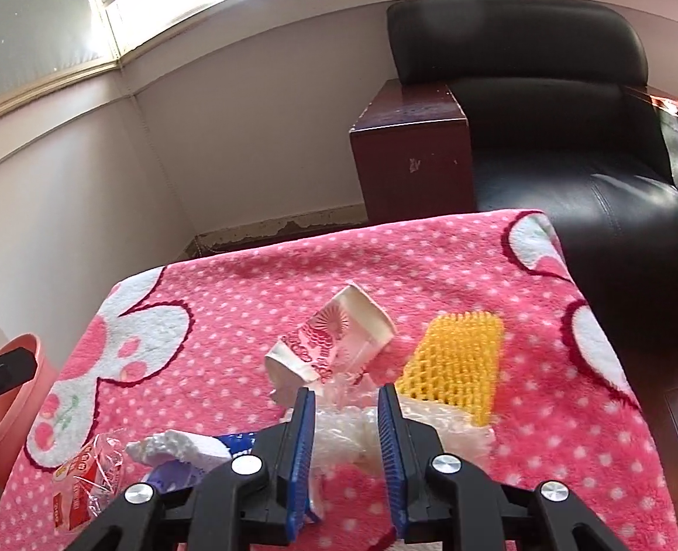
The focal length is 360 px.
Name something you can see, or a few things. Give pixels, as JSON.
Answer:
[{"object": "crumpled clear plastic wrap", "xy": [344, 436]}]

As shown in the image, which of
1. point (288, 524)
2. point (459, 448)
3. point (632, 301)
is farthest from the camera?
point (632, 301)

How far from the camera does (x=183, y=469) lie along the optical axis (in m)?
0.150

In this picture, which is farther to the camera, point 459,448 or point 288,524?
point 459,448

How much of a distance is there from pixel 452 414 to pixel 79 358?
1.252 feet

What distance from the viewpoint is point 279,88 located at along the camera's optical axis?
1139 millimetres

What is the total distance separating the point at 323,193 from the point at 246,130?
1.293 feet

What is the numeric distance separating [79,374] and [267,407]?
24.0cm

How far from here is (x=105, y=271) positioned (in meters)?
1.075

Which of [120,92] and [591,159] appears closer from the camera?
[591,159]

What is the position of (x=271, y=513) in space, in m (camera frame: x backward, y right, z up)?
(-0.065, -0.015, -0.051)

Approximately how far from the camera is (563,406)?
171mm

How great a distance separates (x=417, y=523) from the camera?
6.1 cm

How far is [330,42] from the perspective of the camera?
3.329 ft

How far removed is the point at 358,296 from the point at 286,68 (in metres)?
1.129

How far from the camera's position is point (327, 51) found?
1.038 meters

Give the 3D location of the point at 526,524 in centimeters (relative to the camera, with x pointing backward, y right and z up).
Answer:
(-5.8, 4.2, -5.4)

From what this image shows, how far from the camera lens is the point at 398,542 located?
14.0cm
